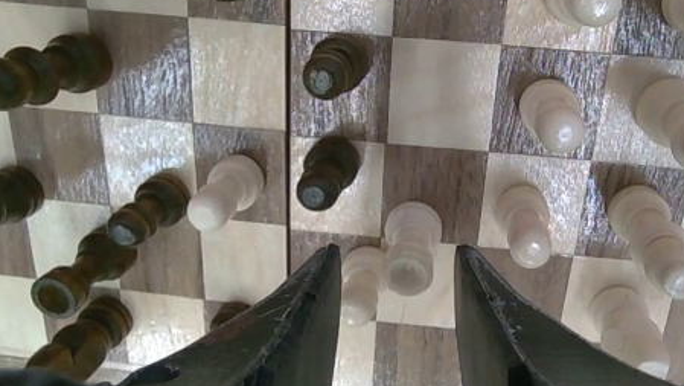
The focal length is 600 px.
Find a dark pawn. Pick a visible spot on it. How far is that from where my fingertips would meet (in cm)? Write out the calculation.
Where the fingertips would meet: pixel (397, 258), depth ≈ 14.9 cm
Dark pawn: pixel (72, 64), depth ≈ 16.0 cm
Ahead = object depth − fingertip depth = 16.0 − 14.9 = 1.1 cm
Right of the fingertips ≈ -8.8 cm
Down from the fingertips ≈ -5.0 cm
Total distance = √(ahead² + right² + down²) = √(1.1² + (-8.8)² + (-5.0)²) = 10.2 cm
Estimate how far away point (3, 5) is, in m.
0.170
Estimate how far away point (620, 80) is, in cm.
16.3
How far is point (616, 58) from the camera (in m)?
0.161
